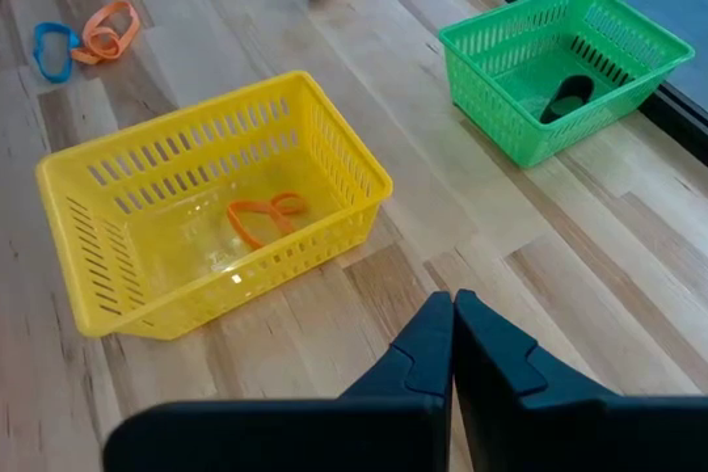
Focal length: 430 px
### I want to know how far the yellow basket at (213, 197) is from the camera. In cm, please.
~27.6 cm

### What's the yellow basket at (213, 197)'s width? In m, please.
~0.153 m

